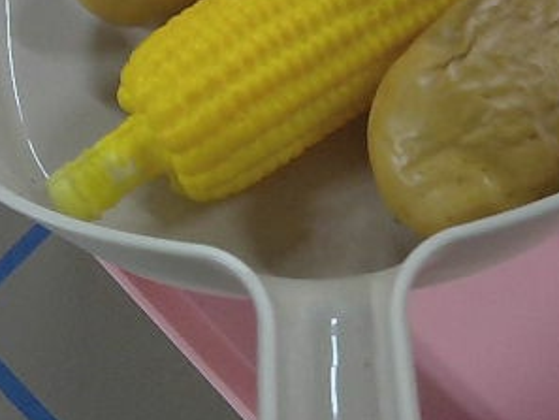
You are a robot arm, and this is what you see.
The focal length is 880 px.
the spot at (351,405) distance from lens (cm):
16.4
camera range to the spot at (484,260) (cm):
19.4
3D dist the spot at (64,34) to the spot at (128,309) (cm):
21.9
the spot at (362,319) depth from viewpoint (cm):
16.9
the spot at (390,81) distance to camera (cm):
20.9
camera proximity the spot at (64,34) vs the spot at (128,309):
spot at (64,34)
